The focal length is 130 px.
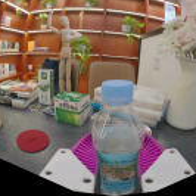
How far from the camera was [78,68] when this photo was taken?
3.625 ft

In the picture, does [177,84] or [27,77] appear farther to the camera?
[27,77]

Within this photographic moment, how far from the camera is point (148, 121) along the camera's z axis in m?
0.354

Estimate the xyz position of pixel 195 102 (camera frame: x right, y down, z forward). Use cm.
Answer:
(27.9, 2.4, 29.7)

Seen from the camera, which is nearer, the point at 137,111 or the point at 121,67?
the point at 137,111

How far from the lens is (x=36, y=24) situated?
2223 millimetres

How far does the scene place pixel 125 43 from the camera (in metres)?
2.313

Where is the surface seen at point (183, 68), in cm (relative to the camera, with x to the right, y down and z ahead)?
(24.5, -7.9, 30.5)

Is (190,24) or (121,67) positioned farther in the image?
(121,67)

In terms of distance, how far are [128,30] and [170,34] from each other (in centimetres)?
204.2

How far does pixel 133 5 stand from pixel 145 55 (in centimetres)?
174.1

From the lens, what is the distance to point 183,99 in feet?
1.035

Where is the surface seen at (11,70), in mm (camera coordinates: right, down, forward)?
(-1801, -474, 2122)

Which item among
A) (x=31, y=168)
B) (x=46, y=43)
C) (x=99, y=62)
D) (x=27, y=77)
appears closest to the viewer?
(x=31, y=168)

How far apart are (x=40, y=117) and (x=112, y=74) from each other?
2.610ft

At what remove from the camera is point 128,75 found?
1085 mm

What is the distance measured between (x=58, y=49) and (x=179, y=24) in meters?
2.481

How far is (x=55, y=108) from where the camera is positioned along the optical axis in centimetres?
36.8

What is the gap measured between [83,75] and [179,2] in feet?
8.751

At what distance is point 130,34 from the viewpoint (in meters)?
2.064

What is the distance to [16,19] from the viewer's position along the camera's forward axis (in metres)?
1.872

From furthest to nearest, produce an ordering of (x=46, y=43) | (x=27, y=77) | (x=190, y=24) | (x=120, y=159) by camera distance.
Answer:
1. (x=27, y=77)
2. (x=46, y=43)
3. (x=190, y=24)
4. (x=120, y=159)

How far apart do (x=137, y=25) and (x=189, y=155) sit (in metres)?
2.346
